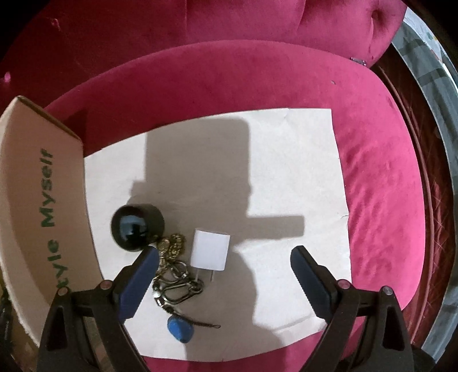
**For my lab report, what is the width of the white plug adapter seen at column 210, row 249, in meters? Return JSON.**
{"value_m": 0.027}

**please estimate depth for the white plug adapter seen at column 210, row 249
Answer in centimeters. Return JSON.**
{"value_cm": 12.7}

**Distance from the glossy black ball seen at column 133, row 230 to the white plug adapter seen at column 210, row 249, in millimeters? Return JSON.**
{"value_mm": 58}

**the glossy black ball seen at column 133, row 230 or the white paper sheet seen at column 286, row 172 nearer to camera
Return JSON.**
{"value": "glossy black ball"}

